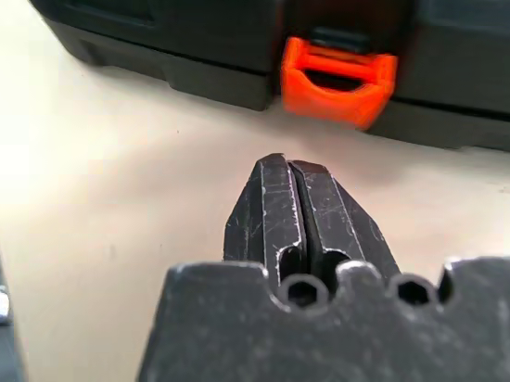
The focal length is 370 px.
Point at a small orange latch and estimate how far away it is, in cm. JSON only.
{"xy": [357, 108], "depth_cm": 10.5}
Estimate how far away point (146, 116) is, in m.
0.14
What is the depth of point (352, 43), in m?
0.10
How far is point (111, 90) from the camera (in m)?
0.15
